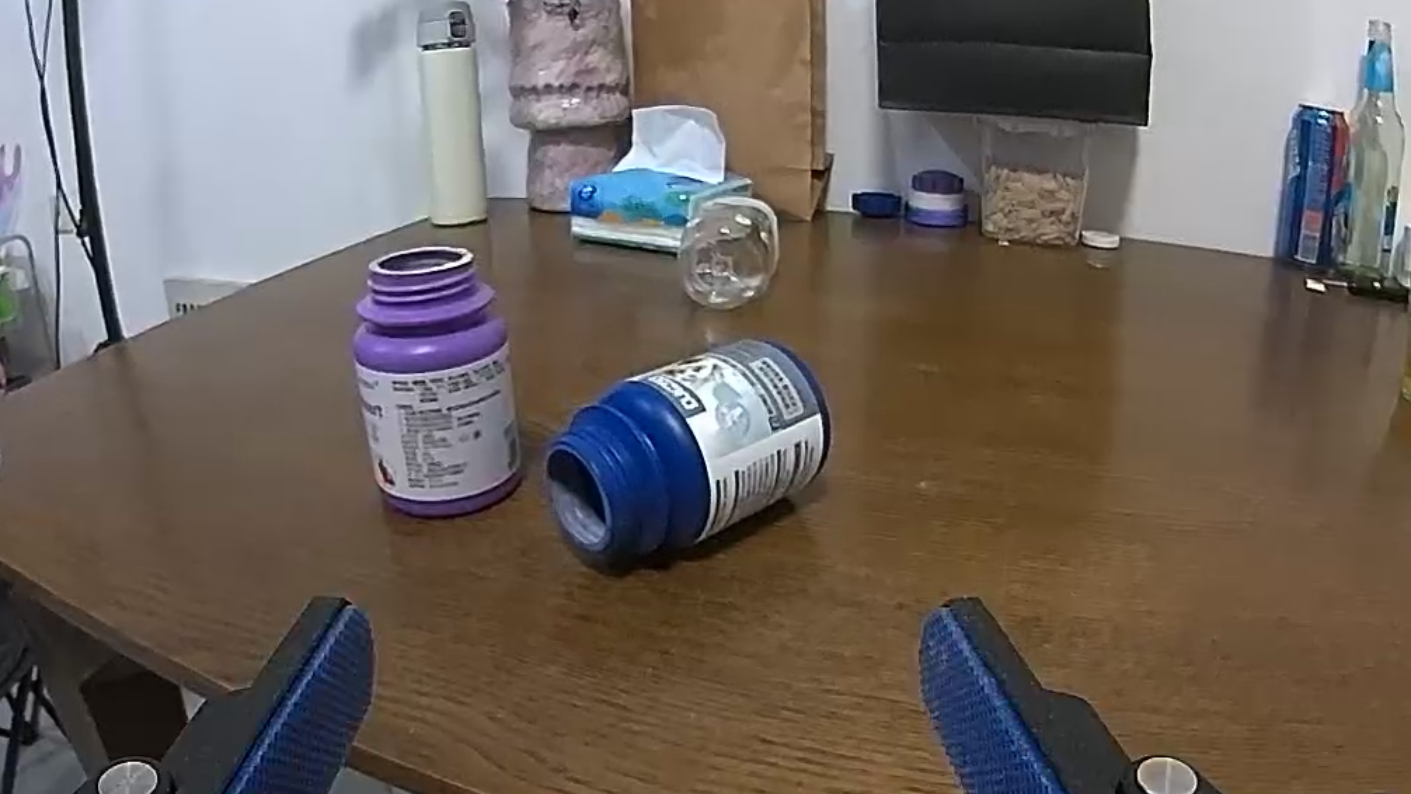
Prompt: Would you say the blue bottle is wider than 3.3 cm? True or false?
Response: True.

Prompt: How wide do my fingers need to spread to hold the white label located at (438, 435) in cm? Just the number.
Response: 6.0

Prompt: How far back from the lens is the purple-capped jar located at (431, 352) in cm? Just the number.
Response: 31.6

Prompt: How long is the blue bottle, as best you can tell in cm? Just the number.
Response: 10.8

